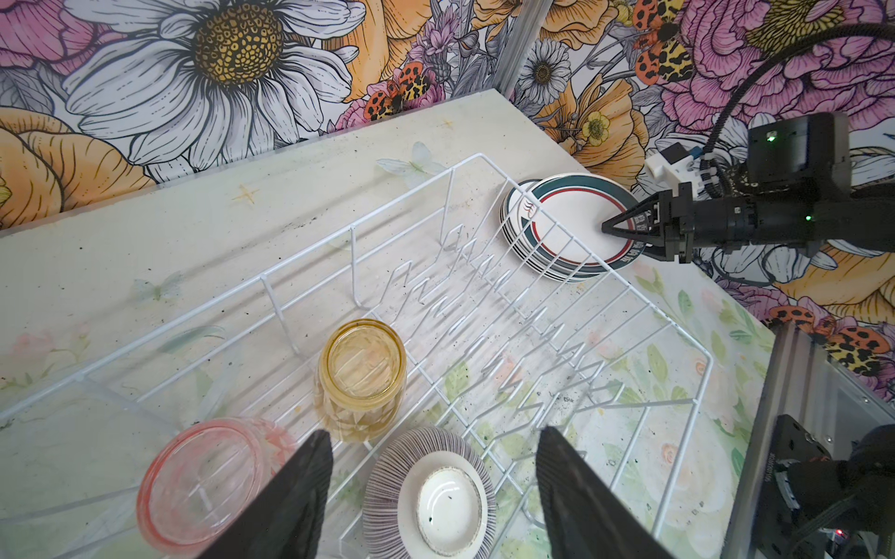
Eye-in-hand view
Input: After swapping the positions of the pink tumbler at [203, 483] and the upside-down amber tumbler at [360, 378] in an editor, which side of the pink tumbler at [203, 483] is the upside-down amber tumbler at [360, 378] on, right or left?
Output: left
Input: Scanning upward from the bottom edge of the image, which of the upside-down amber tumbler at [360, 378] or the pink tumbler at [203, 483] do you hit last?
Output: the upside-down amber tumbler
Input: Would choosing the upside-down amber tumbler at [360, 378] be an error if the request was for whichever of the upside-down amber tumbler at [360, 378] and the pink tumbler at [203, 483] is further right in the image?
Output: no
